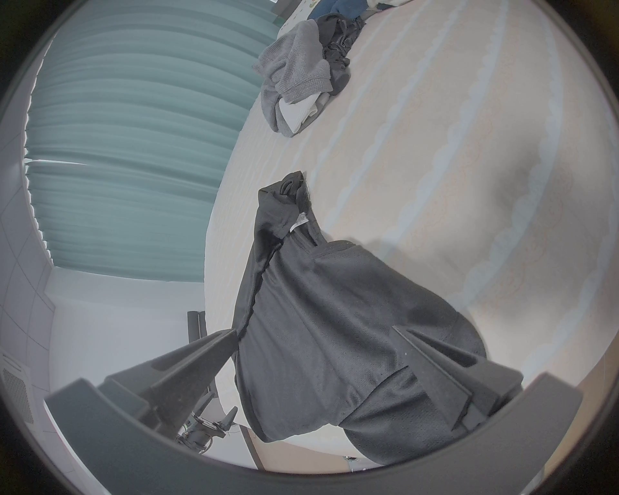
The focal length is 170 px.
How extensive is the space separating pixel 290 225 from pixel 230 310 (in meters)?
0.42

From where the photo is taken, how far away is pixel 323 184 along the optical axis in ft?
0.71

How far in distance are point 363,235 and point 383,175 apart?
2.51 inches

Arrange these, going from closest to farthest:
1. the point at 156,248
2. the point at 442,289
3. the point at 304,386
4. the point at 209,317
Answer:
1. the point at 442,289
2. the point at 304,386
3. the point at 209,317
4. the point at 156,248

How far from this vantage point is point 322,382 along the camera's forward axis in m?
0.16

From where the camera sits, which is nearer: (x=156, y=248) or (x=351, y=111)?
(x=351, y=111)

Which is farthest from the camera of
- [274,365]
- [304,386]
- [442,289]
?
[274,365]

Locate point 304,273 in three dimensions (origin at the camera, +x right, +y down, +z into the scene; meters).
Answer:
(-0.006, 0.033, 0.215)

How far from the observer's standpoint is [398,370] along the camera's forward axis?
0.349ft

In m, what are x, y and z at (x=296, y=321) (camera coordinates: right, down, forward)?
(-0.017, 0.101, 0.218)

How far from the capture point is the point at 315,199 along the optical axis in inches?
8.91

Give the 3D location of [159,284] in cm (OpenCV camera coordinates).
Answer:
(-220.2, 52.9, 191.0)

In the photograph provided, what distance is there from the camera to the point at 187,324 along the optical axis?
2.03 m

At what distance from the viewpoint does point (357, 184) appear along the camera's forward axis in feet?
0.57

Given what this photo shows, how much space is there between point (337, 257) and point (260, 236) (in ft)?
0.43

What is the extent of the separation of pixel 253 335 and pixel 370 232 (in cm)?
32.8

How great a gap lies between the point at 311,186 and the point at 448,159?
0.577 feet

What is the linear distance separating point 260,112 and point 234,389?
1.09 meters

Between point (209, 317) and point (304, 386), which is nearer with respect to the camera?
point (304, 386)

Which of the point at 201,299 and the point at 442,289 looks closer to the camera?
the point at 442,289

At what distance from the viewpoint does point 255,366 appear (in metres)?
0.31

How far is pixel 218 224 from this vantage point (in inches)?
34.39

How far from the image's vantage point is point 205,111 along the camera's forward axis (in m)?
0.93
